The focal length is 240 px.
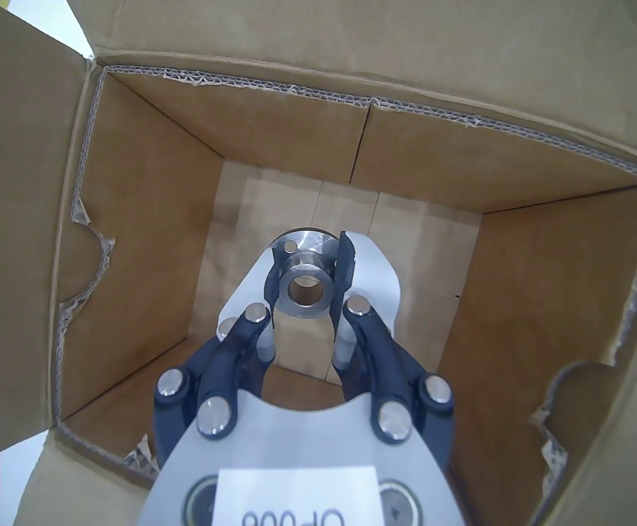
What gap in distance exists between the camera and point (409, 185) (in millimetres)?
207

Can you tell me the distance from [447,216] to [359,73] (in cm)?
19.7

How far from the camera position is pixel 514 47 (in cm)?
7.4

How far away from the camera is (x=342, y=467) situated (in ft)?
0.167

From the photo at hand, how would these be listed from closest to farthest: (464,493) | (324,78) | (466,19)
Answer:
(466,19)
(324,78)
(464,493)

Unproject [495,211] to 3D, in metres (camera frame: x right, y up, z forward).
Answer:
(0.164, 0.048, 0.220)

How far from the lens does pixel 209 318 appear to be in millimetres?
282

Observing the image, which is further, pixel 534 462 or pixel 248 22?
pixel 534 462

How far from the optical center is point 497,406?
0.172 meters

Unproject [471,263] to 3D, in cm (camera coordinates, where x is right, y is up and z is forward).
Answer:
(15.8, -0.1, 25.0)

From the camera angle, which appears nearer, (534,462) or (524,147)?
(524,147)

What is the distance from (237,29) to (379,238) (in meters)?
0.209

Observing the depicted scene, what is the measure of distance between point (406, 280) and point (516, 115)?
7.34 inches

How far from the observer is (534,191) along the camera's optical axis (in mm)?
151

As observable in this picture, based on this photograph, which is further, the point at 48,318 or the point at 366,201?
the point at 366,201

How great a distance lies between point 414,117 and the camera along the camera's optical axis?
106 millimetres

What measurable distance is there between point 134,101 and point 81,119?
0.116ft

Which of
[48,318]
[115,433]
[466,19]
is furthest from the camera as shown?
[115,433]

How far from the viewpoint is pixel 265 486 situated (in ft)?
0.152

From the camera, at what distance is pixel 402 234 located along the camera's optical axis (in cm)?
25.7

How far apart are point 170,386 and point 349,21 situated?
0.446 ft

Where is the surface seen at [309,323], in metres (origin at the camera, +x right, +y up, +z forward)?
(-0.014, -0.070, 0.274)

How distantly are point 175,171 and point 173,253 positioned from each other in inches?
2.95
